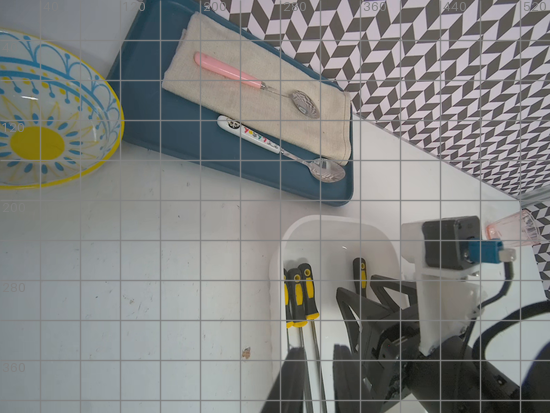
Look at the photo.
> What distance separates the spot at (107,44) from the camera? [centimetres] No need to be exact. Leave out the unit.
31
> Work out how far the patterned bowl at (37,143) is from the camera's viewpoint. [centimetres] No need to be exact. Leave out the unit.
25
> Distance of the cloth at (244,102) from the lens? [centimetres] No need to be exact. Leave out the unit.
35
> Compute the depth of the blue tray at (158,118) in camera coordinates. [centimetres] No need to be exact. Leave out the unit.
30
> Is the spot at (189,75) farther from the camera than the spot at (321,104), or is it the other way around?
spot at (321,104)
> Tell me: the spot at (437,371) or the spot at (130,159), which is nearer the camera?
spot at (437,371)
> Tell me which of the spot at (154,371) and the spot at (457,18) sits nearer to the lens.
spot at (154,371)
